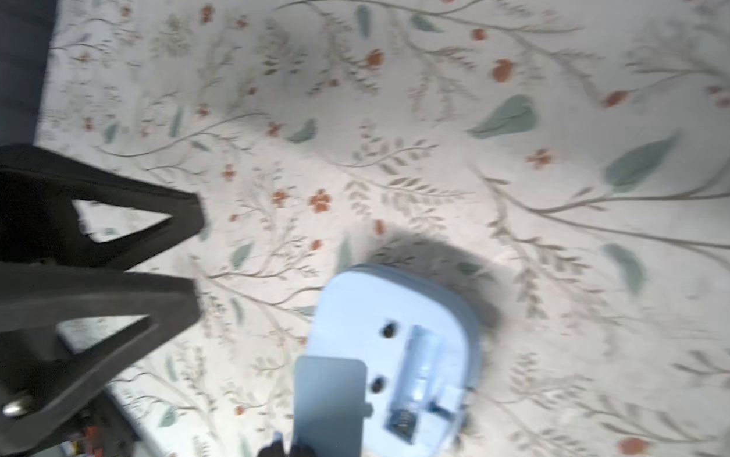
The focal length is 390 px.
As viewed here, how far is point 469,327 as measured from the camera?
21.0cm

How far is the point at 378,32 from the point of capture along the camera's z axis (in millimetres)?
270

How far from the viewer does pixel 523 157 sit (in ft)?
0.767

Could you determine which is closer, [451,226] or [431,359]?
[431,359]

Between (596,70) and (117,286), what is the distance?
23.6 centimetres

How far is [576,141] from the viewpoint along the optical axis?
0.225m

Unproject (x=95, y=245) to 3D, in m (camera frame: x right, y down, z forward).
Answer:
(-0.117, 0.007, 0.150)

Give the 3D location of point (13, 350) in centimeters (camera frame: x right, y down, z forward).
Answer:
(-10.4, 3.4, 9.7)

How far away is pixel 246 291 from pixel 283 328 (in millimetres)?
45

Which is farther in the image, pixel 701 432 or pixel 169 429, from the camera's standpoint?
pixel 169 429

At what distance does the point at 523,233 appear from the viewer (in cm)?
23.3

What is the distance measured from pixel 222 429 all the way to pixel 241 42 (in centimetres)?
31.0

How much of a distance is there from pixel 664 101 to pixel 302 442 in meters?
0.217

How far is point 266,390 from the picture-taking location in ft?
0.987

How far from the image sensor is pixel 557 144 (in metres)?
0.228

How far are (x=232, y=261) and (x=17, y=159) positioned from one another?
0.674 ft

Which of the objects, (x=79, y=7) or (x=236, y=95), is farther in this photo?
(x=79, y=7)

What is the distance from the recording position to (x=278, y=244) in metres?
0.299

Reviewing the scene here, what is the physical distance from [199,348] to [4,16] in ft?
1.646

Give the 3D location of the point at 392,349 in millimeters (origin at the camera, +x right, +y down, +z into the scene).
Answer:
(13, 62, 218)

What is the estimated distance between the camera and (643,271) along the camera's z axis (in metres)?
0.212

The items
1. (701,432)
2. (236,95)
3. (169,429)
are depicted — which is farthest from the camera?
(169,429)

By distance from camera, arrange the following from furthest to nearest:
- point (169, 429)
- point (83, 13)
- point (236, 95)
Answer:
point (83, 13), point (169, 429), point (236, 95)
